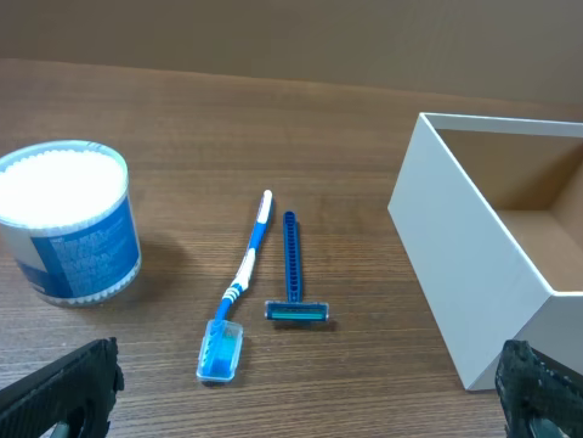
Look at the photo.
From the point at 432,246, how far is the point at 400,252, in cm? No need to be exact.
5 centimeters
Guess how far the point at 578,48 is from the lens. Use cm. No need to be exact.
59 centimeters
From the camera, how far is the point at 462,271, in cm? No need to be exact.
26 centimeters
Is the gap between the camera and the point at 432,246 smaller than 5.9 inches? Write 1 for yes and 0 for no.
0
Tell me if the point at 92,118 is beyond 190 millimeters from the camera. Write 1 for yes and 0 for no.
1
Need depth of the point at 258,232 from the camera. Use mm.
331 millimeters
